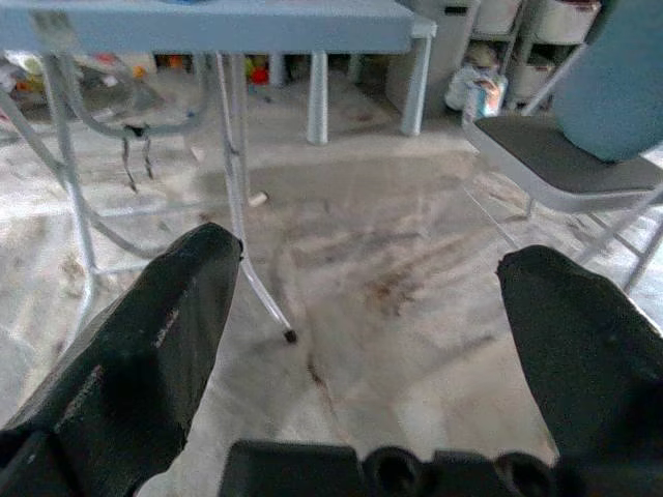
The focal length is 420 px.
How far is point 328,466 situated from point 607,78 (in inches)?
44.95

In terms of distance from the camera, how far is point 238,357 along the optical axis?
3.156ft

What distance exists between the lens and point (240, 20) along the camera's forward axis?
1.423 feet

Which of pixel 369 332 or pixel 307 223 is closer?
pixel 369 332

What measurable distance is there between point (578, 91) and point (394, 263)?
2.038 ft

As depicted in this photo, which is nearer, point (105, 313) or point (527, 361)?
point (105, 313)

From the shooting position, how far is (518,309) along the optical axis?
9.4 cm

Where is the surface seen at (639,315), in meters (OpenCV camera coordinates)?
(0.052, 0.012, 0.070)

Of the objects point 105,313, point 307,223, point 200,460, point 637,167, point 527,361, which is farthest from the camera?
point 307,223

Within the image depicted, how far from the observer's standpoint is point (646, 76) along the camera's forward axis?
2.847ft

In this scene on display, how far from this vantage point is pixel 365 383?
36.78 inches

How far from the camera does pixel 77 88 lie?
85.6 centimetres

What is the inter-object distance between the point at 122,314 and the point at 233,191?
0.922 m

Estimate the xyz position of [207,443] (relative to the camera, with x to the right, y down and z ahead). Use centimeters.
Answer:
(-23.7, 39.0, 81.9)

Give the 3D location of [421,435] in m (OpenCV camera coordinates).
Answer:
(0.188, 0.392, 0.859)

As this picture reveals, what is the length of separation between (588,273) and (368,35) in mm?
464

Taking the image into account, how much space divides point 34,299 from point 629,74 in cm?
147.1

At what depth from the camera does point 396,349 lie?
1004 mm

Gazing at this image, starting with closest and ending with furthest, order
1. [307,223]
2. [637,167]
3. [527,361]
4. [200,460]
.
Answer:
[527,361] → [200,460] → [637,167] → [307,223]

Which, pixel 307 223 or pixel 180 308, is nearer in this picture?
pixel 180 308

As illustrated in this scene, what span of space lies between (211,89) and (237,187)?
21.6 cm

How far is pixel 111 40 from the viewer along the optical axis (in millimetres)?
412

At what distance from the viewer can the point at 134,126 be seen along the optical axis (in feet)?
2.917
